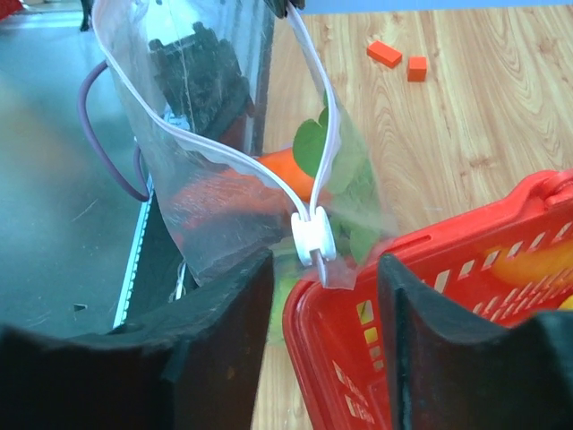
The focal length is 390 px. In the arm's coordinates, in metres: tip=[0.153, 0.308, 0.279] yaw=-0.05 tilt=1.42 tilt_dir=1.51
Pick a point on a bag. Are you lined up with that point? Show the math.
Bag: pixel (303, 206)
Going straight down, the gripper lands at: (324, 259)
Error right in the picture ~ -0.006 m
Error up in the picture ~ 0.005 m
Picture right, in the arm's axes = (cos(yaw), sin(yaw)) = (cos(-0.05), sin(-0.05)) = (0.999, -0.050)
Picture up, in the arm's axes = (-sin(yaw), cos(yaw)) = (0.050, 0.999)
Move = error right * picture right + error up * picture up = -0.006 * (0.999, -0.050) + 0.005 * (0.050, 0.999) = (-0.006, 0.005) m
Target = tip + move = (0.153, 0.308) + (-0.006, 0.005) = (0.147, 0.313) m
Distance to move = sqrt((-0.006)**2 + 0.005**2) = 0.008 m
Lined up (within 0.02 m)? 0.008 < 0.02, so yes
